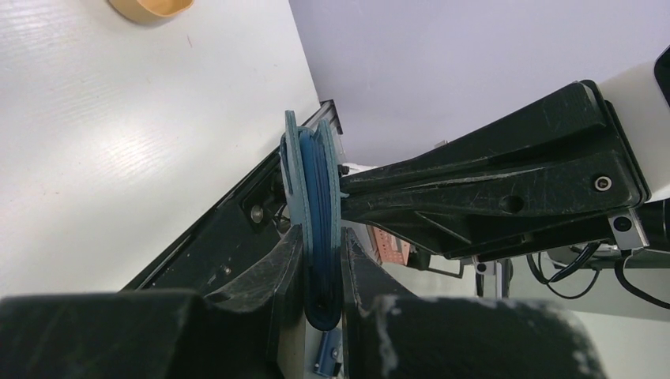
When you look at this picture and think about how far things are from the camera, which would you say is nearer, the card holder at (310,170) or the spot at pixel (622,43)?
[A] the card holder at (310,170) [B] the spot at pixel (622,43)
A
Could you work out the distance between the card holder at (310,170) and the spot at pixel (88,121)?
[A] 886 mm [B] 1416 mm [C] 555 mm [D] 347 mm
D
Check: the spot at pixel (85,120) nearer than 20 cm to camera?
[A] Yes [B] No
B
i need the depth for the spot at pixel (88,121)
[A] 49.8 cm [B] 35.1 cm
B
